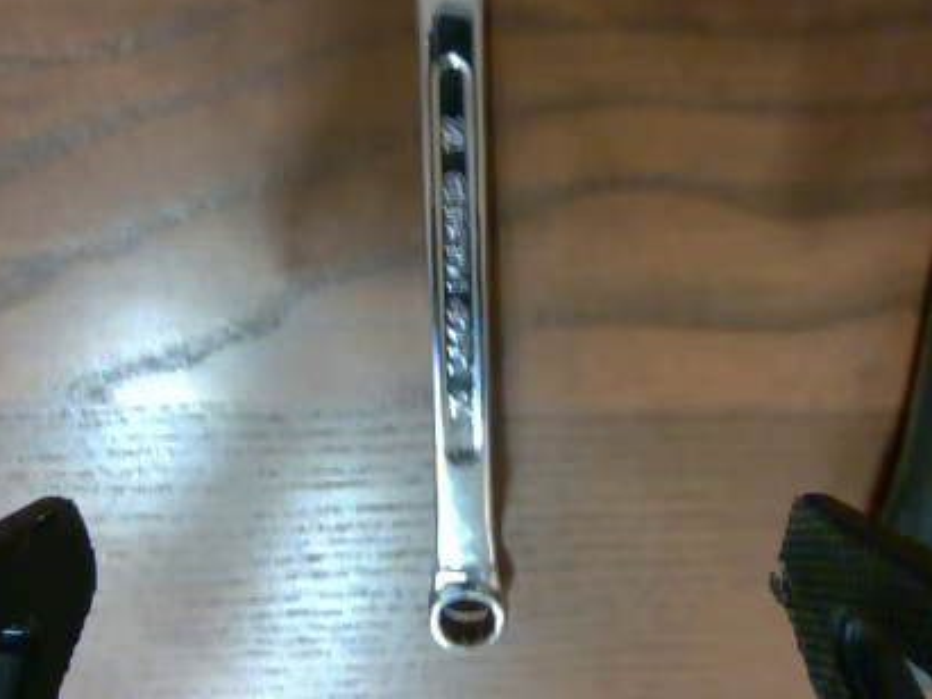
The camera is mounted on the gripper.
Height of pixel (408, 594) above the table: 0 mm.
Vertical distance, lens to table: 123 mm.
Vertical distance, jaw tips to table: 46 mm.
